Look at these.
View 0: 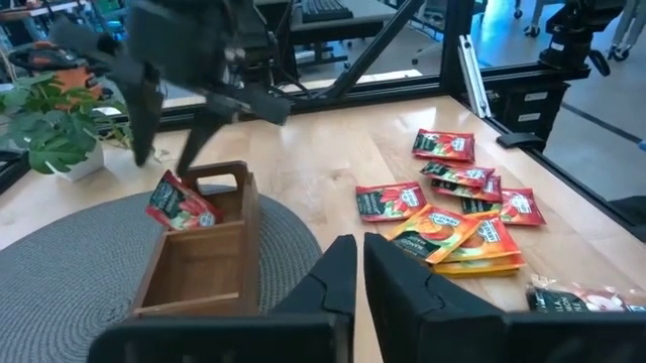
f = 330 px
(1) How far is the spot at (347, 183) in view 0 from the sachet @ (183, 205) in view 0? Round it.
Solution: Around 20 cm
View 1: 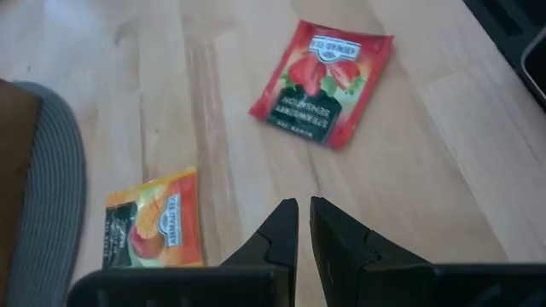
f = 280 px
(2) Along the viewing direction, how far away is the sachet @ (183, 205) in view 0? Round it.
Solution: Around 32 cm
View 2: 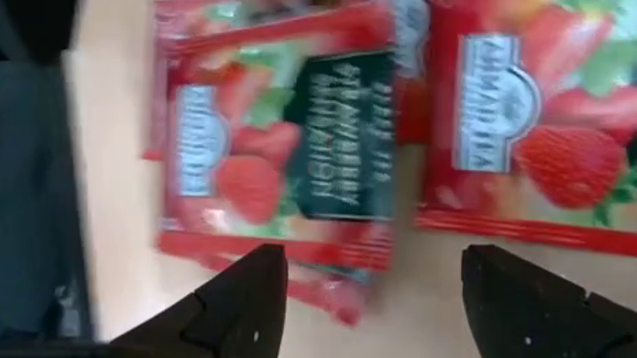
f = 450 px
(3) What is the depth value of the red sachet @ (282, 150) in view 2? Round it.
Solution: Around 12 cm
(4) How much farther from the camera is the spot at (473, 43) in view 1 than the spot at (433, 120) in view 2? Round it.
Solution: 3 cm
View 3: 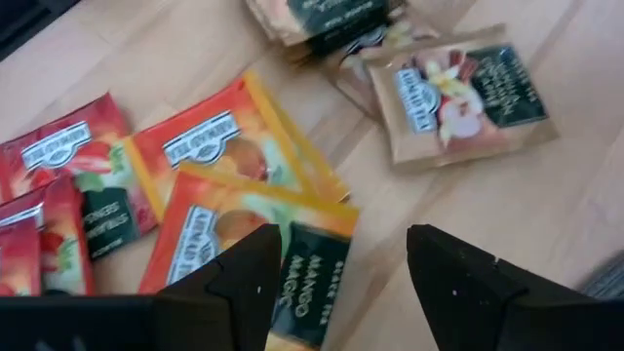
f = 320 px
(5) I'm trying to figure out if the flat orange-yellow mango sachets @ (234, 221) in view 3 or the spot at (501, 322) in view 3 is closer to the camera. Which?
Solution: The spot at (501, 322) in view 3
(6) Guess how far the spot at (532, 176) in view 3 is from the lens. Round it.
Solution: Around 14 cm
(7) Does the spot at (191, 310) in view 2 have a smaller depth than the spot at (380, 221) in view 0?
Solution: Yes
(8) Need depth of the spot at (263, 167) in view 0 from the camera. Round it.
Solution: Around 47 cm
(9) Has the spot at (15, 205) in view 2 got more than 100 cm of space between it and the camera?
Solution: No
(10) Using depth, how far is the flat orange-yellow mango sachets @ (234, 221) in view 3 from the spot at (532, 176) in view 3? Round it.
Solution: Around 13 cm
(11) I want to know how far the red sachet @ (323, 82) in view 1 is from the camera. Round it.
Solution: Around 16 cm
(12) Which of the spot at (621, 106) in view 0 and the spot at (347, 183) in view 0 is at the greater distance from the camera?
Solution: The spot at (621, 106) in view 0
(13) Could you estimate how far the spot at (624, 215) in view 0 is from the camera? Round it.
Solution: Around 33 cm
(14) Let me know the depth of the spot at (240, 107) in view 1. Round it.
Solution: Around 19 cm
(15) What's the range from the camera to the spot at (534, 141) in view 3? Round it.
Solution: Around 15 cm
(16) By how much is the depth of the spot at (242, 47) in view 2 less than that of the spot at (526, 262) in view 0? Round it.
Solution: 16 cm
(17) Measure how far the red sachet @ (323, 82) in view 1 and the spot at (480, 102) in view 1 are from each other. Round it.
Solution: Around 8 cm
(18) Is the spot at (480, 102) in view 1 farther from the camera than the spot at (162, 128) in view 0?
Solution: No
